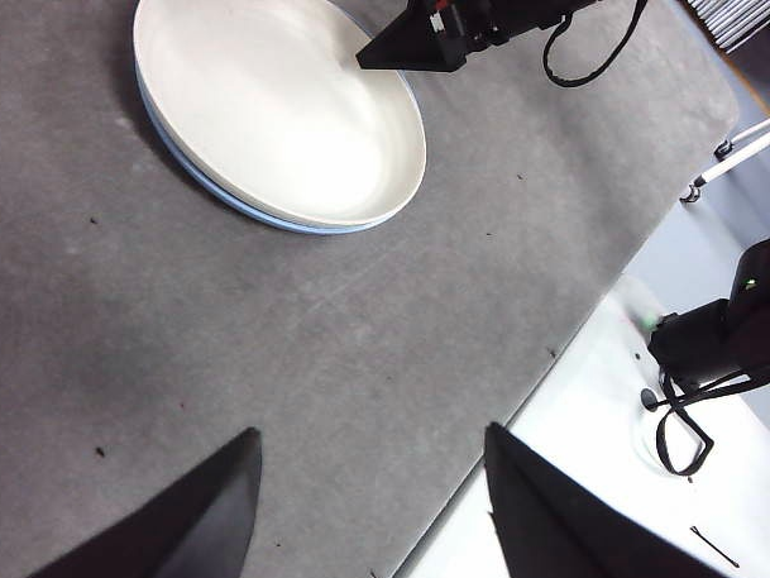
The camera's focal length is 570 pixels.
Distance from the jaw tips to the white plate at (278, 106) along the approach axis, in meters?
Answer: 0.314 meters
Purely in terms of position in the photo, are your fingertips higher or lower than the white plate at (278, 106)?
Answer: lower
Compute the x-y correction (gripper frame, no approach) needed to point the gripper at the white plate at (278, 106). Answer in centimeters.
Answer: 6.7 centimeters left, 6.0 centimeters up
